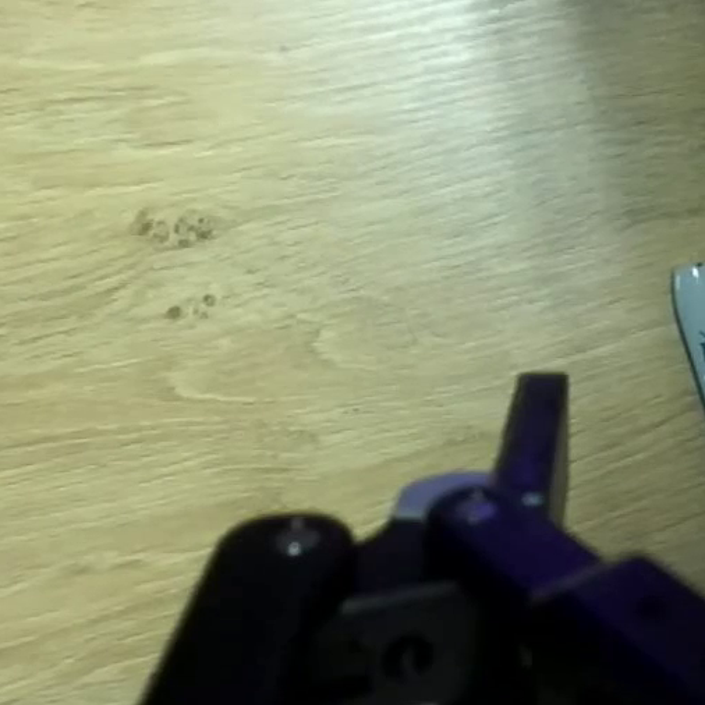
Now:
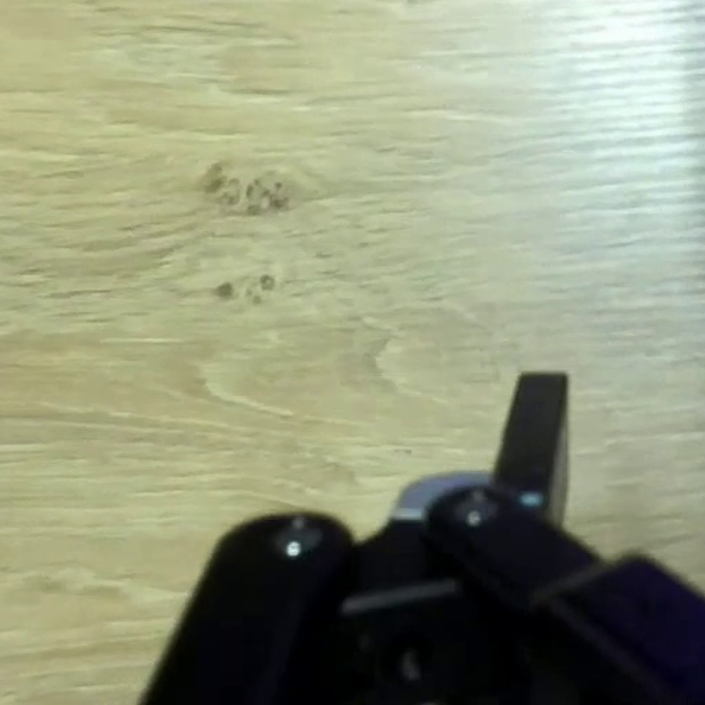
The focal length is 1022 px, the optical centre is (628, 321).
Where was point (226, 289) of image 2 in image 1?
[175, 311]
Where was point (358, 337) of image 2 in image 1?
[296, 331]
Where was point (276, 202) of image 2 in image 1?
[202, 234]
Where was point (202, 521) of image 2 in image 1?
[199, 495]
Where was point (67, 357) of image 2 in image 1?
[48, 390]
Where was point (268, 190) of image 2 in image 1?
[192, 225]
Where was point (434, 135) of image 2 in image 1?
[324, 159]
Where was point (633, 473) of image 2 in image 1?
hidden
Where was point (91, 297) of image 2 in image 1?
[56, 338]
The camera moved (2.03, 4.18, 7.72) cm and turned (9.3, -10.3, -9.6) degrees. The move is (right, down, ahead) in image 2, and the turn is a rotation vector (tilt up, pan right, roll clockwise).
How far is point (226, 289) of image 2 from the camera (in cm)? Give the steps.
Match in image 1: (175, 311)
Lens distortion: small
Corrected for the turn = (175, 311) rotated by (-9.3, 10.3, 9.6) degrees = (372, 416)
Disparity in x = 372 - 226 = 146 px
Pixels from centre = 372 - 628 = -256 px
Depth = (focal length * move right - pixels from centre * move ahead) / disparity = (1022 * 2.03 - (-256) * 7.72) / 146 = (2074.66 - (-1976.32)) / 146 = 4050.98 / 146 = 27.7 cm
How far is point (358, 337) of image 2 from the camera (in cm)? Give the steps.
Match in image 1: (296, 331)
Lens distortion: small
Corrected for the turn = (296, 331) rotated by (-9.3, 10.3, 9.6) degrees = (476, 455)
Disparity in x = 476 - 358 = 118 px
Pixels from centre = 476 - 628 = -152 px
Depth = (focal length * move right - pixels from centre * move ahead) / disparity = (1022 * 2.03 - (-152) * 7.72) / 118 = (2074.66 - (-1173.44)) / 118 = 3248.1 / 118 = 27.5 cm
